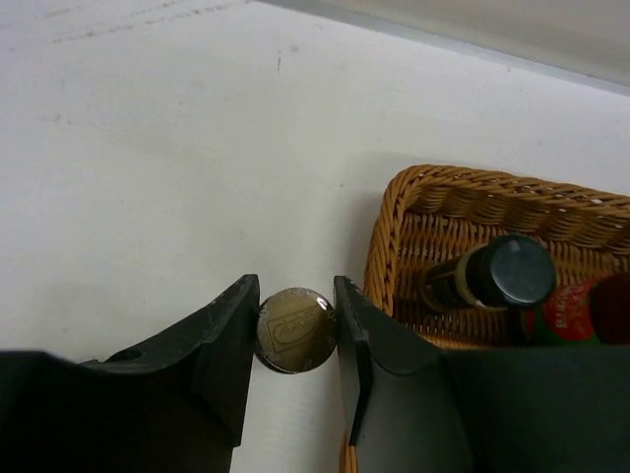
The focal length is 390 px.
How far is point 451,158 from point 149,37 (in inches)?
11.85

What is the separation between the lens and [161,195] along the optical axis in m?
0.313

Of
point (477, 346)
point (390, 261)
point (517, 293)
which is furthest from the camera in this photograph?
point (477, 346)

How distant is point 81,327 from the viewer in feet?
0.920

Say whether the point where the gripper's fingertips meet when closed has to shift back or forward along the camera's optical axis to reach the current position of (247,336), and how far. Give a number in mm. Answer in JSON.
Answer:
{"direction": "back", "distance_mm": 31}

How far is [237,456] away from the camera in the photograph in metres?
0.103

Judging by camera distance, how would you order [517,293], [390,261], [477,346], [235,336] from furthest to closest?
1. [477,346]
2. [390,261]
3. [517,293]
4. [235,336]

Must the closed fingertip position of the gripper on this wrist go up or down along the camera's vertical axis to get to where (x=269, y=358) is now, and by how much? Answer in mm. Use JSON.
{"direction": "down", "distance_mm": 21}

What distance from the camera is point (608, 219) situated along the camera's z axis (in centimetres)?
28.7

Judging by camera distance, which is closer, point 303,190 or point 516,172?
point 303,190

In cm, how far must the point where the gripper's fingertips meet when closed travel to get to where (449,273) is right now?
13.7

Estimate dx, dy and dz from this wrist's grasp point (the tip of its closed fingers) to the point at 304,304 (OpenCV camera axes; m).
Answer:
(0.004, 0.005, -0.021)

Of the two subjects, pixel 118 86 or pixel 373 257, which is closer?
pixel 373 257

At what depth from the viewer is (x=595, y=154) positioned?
14.25 inches

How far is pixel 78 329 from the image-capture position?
0.918ft

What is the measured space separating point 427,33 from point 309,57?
0.128 m

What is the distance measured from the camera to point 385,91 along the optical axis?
0.360m

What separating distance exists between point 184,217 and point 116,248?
5.7 cm

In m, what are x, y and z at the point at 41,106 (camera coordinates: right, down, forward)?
(-0.229, -0.116, 0.326)

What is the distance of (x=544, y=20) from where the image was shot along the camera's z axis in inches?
14.49

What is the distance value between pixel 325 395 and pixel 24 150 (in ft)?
1.028

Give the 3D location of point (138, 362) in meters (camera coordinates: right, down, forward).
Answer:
(-0.030, 0.021, 0.067)

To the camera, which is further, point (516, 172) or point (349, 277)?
point (516, 172)

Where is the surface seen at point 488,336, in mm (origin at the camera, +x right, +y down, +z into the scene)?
(141, 74, 298)

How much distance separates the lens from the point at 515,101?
0.371 metres

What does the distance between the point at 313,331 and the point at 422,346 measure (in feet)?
0.175

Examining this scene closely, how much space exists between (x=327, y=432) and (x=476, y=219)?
0.666 ft
